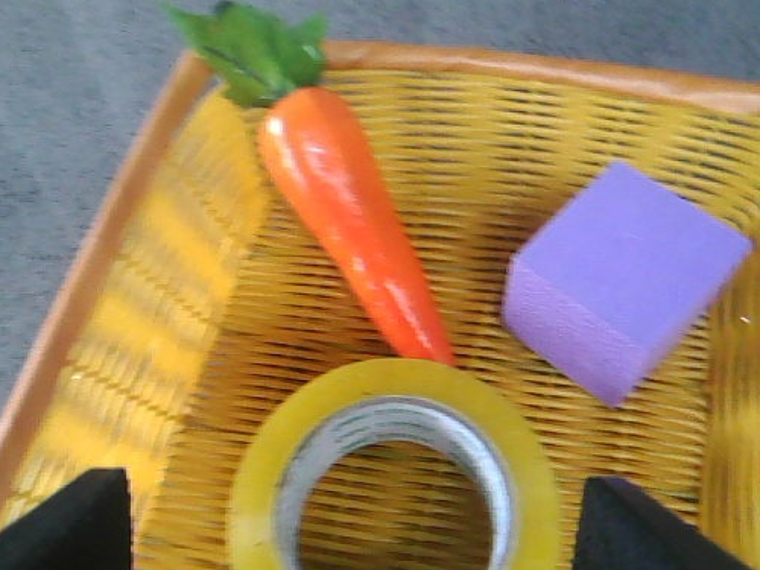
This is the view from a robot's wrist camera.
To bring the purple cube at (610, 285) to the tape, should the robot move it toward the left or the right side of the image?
Left.
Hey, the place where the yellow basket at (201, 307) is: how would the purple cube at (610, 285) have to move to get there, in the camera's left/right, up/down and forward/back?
15.6 cm to the left, 0.5 cm down, 5.8 cm forward.
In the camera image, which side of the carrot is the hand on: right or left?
Right.
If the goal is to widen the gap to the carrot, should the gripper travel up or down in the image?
Down.
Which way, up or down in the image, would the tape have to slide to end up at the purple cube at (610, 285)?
Up.
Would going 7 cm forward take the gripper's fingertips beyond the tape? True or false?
False.
